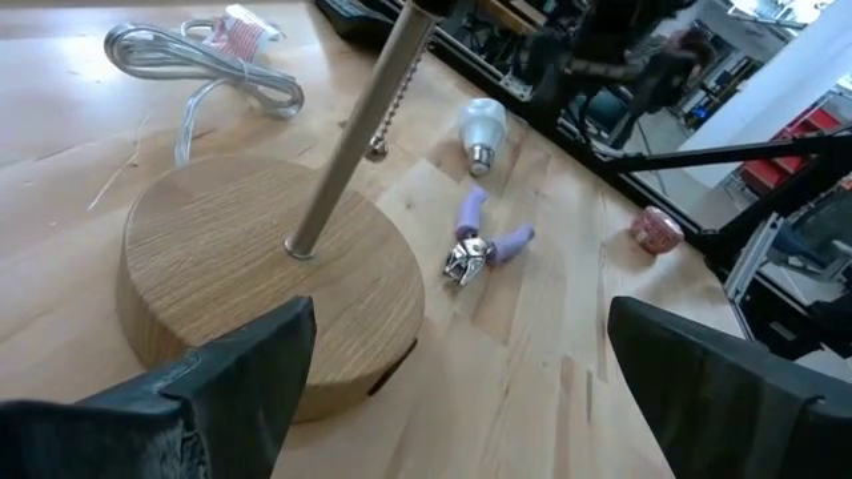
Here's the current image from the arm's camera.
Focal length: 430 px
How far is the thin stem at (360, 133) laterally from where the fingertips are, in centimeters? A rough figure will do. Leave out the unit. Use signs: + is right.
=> -4
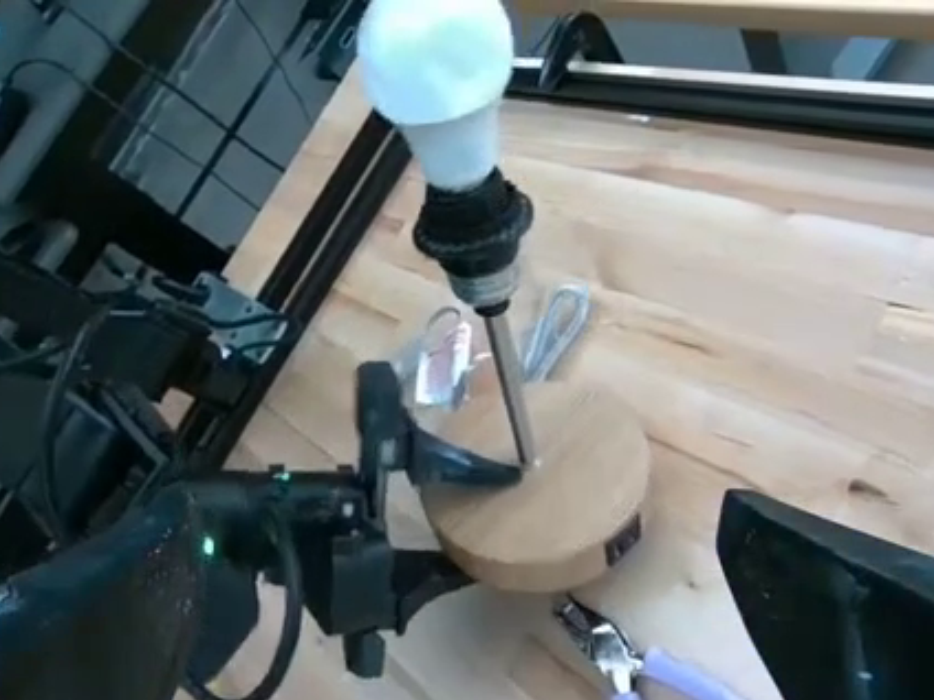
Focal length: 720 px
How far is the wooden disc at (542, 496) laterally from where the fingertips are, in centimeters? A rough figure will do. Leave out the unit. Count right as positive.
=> 7
